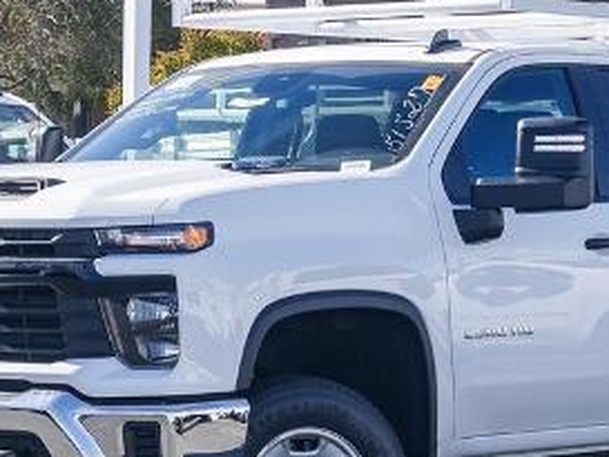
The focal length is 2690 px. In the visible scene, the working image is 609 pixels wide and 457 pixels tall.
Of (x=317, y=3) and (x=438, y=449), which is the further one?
(x=317, y=3)

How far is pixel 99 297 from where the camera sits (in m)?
8.76

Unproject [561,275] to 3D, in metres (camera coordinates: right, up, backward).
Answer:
(0.95, -0.17, -9.95)

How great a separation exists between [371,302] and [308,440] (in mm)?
521

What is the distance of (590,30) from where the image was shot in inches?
468

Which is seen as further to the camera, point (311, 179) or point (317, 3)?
point (317, 3)

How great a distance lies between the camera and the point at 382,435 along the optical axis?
9.23 m

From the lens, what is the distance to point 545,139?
380 inches

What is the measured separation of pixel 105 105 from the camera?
58.6m

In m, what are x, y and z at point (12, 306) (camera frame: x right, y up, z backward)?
(-0.97, -0.26, -8.94)

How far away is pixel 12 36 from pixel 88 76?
1.84 meters

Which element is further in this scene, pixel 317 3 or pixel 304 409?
pixel 317 3

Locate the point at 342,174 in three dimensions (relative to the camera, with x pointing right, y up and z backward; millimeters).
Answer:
(132, 187, -9379)

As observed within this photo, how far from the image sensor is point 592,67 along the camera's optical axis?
10.5 meters

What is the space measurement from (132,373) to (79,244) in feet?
1.49

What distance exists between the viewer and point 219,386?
8.86 metres

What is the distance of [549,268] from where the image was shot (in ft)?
32.5

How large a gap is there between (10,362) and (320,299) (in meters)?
1.06

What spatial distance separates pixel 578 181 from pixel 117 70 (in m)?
49.2

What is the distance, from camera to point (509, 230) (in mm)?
9787

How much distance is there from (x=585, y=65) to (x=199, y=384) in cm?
245
